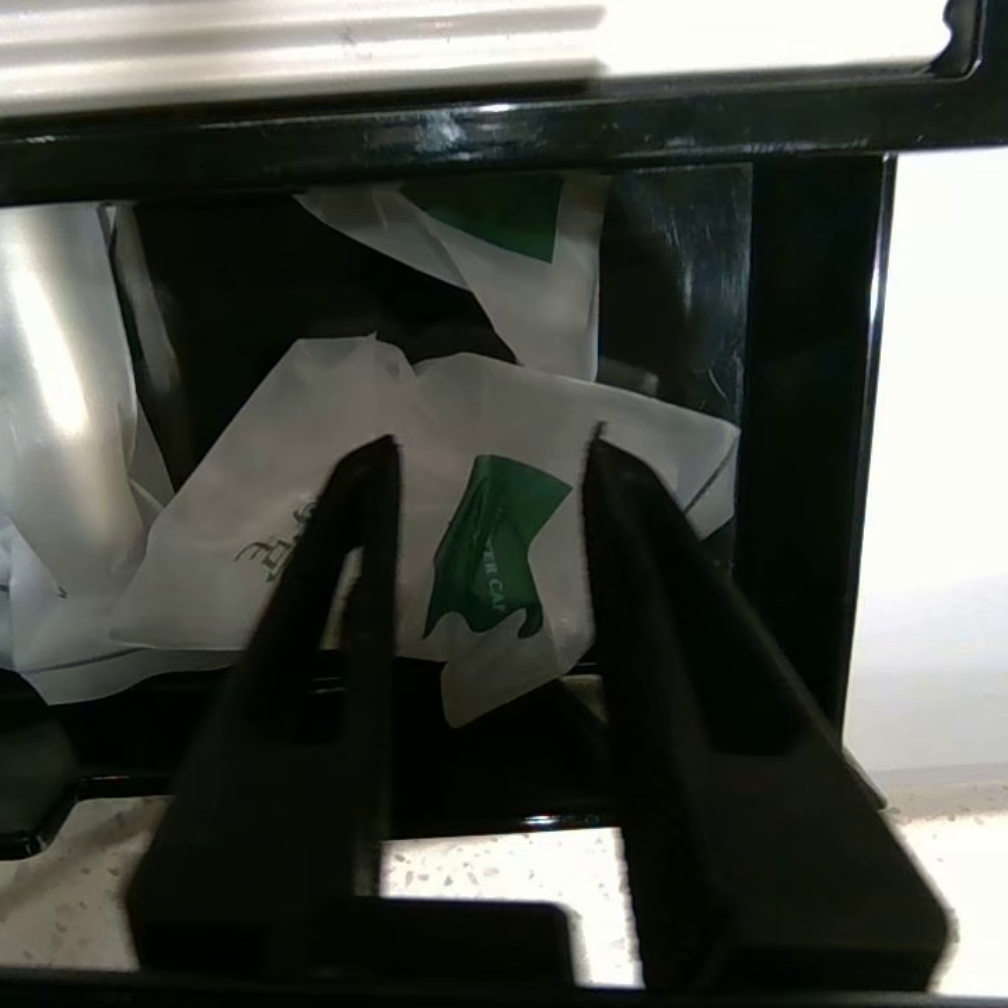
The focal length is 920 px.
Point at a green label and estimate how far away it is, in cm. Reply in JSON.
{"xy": [513, 494], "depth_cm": 14.5}
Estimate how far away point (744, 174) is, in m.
0.15
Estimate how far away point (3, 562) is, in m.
0.16
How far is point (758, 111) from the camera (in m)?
0.10
